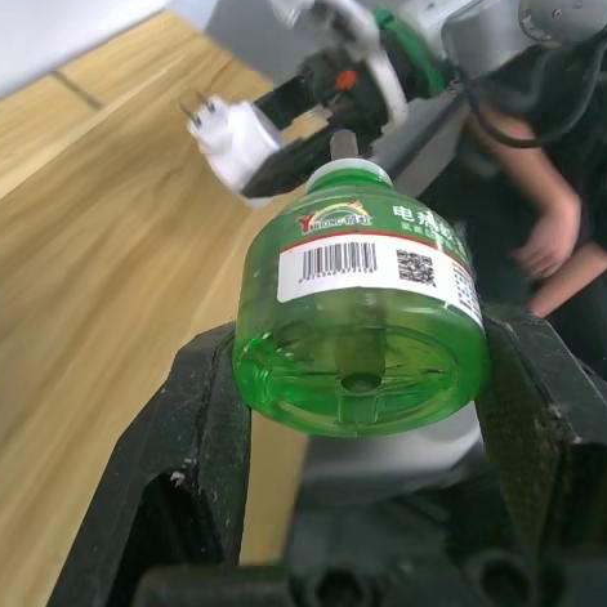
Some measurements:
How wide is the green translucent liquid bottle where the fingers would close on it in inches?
approximately 1.5in
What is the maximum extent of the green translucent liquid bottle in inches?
approximately 2.3in
